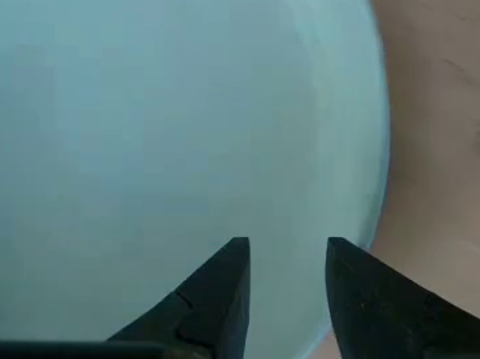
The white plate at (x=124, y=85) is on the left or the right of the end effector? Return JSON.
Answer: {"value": "left"}
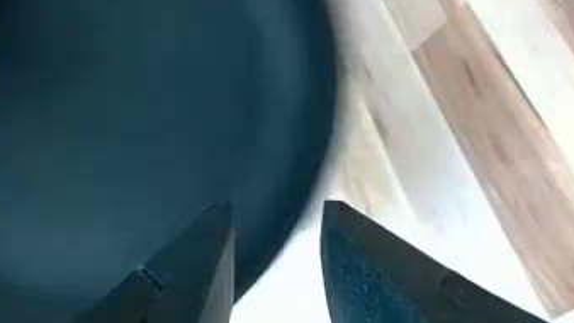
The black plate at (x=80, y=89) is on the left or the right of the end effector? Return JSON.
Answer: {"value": "left"}
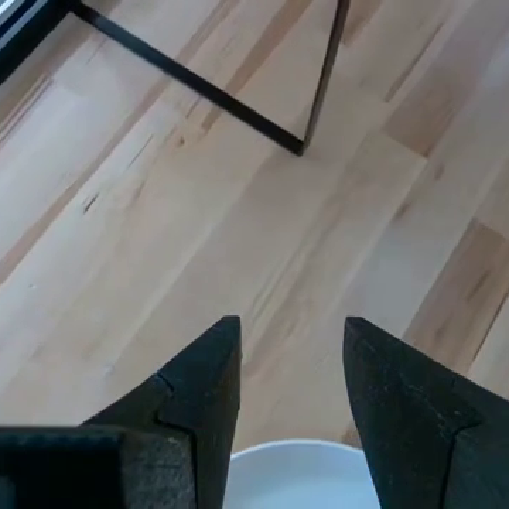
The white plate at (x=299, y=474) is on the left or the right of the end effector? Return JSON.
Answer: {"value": "right"}
